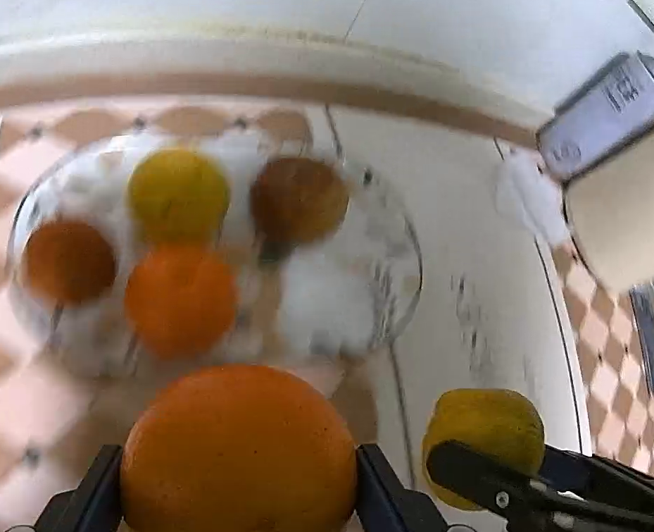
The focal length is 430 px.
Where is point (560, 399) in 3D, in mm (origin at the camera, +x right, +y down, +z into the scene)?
(259, 128, 403)

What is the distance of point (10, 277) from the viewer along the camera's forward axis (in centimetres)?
23.3

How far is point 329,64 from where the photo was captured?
392 mm

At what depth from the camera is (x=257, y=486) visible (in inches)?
3.29

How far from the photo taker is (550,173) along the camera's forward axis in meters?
0.534

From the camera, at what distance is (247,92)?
1.223 feet

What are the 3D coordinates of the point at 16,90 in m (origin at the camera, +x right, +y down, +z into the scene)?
(-0.254, -0.168, 0.283)

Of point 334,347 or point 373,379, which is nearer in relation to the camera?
point 334,347

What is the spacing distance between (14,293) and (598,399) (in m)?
0.595

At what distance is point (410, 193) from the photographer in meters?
0.404

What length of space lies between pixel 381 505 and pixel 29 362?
0.787 ft

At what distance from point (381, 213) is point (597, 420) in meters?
0.366

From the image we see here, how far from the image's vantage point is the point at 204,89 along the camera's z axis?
0.356 m

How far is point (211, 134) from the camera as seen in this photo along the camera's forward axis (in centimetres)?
33.9

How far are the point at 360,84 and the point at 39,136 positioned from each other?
30.9 centimetres

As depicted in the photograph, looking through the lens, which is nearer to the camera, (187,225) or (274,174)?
(187,225)

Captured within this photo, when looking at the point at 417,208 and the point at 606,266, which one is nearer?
the point at 417,208
